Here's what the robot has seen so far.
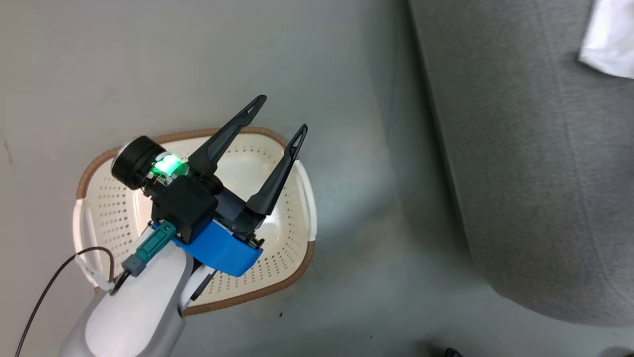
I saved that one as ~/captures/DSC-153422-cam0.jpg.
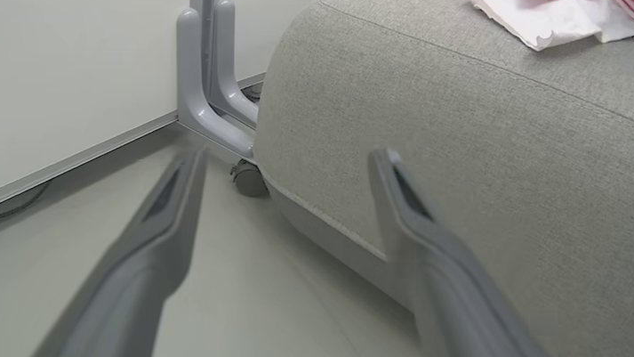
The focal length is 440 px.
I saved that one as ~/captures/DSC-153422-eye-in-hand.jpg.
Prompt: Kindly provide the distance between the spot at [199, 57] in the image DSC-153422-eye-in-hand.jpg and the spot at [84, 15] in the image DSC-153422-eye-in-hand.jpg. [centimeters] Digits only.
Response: 19.8

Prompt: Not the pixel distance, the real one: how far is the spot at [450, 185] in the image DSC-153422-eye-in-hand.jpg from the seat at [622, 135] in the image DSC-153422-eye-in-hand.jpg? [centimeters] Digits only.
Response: 12.5

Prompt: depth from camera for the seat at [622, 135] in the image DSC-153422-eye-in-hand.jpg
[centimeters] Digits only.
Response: 29.8

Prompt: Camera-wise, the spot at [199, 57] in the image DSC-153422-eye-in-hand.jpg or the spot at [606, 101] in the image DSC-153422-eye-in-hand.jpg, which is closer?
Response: spot at [606, 101] in the image DSC-153422-eye-in-hand.jpg

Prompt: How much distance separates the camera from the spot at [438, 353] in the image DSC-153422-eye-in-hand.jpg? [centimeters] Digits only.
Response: 6.8

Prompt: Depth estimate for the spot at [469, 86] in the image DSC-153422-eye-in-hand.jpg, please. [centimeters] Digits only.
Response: 34.2

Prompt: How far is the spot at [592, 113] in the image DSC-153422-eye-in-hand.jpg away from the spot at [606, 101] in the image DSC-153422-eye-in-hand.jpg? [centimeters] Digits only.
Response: 1.4

